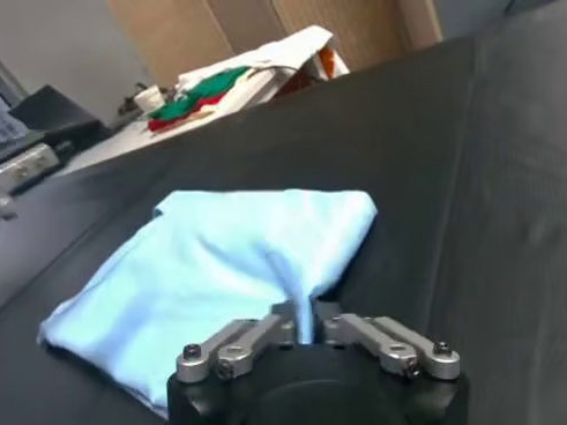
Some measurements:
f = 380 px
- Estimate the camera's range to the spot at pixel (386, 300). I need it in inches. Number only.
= 8.8
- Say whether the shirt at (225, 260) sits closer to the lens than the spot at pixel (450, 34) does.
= Yes
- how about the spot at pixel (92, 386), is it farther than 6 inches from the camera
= Yes
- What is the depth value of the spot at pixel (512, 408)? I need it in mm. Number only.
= 149
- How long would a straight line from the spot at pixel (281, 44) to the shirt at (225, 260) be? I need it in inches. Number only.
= 39.1
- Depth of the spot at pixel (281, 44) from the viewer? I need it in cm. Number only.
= 111.9
